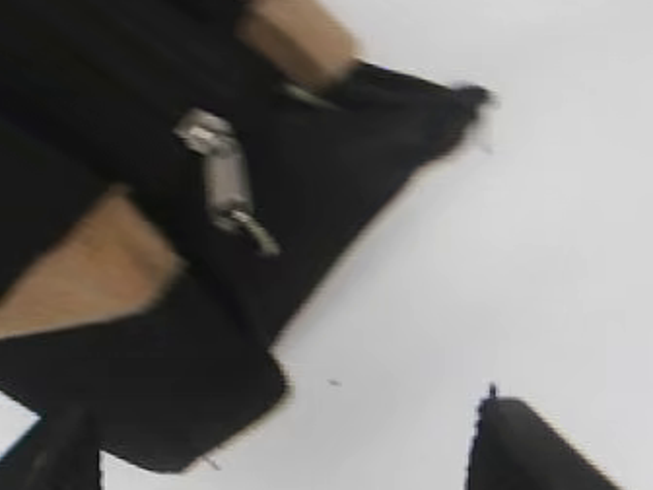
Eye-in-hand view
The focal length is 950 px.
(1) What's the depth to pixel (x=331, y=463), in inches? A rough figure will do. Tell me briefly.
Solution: Pixel (x=331, y=463) sits 15 in from the camera.
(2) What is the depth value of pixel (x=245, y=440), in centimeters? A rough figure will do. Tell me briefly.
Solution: The z-distance from the camera to pixel (x=245, y=440) is 38 cm.
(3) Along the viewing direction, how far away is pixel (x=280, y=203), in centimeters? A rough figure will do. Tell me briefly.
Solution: The distance between the lens and pixel (x=280, y=203) is 35 cm.
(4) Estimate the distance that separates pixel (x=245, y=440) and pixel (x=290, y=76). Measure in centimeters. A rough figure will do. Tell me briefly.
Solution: As the crow flies, pixel (x=245, y=440) to pixel (x=290, y=76) is 15 cm.
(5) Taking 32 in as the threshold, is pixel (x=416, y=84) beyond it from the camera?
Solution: no
